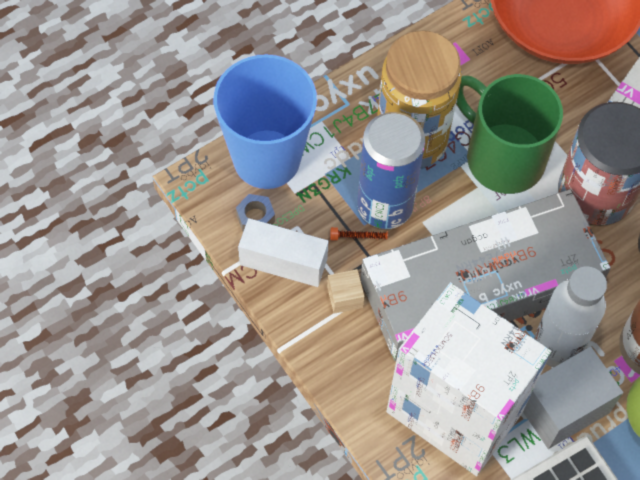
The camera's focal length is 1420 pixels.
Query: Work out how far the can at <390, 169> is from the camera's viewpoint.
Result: 1.21 metres
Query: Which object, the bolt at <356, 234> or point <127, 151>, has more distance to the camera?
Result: point <127, 151>
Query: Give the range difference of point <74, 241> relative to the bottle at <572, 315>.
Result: 0.94 metres
